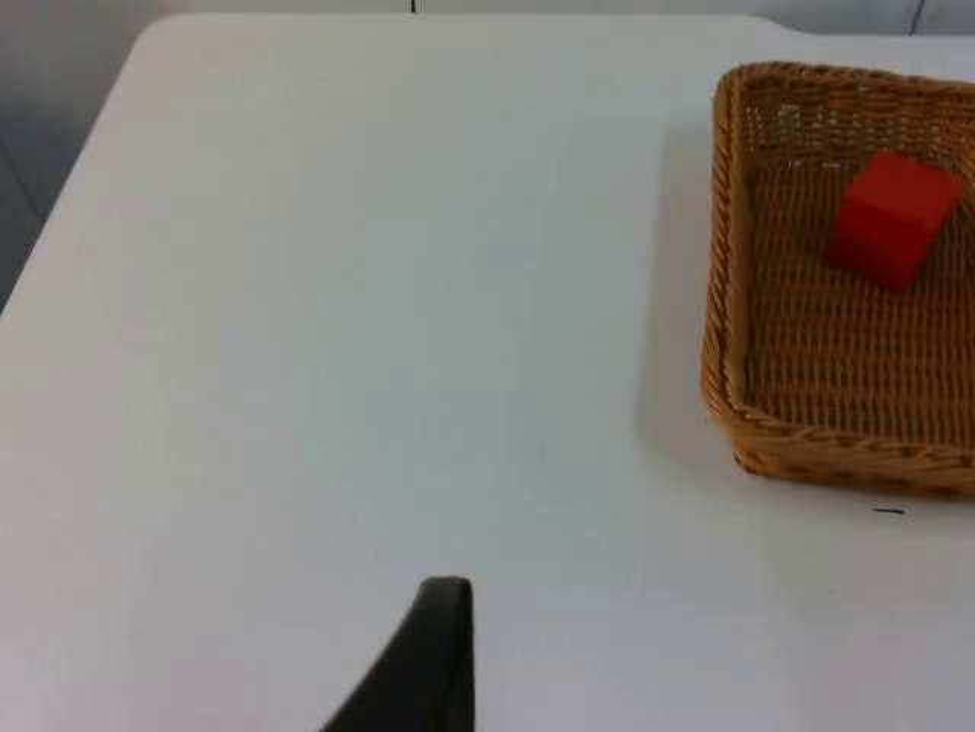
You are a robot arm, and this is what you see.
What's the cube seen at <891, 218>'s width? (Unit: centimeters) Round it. 5cm
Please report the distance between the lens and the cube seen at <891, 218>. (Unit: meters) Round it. 0.49m
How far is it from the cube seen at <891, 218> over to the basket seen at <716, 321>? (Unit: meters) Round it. 0.12m
